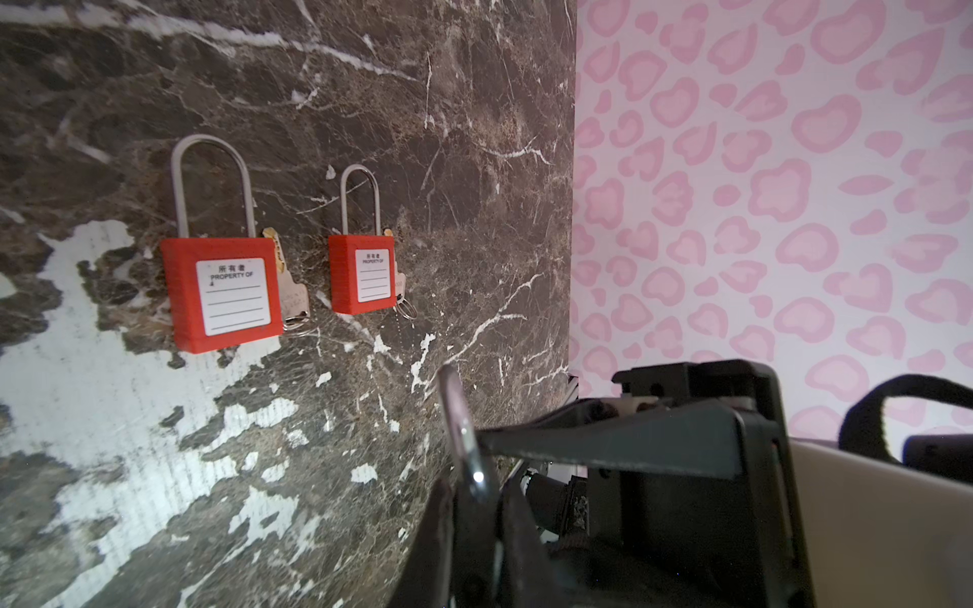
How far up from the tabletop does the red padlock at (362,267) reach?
0.8 inches.
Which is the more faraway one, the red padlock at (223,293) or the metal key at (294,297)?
The metal key.
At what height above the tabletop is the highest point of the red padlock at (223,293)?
0.8 inches.
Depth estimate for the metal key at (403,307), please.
10.7 inches.
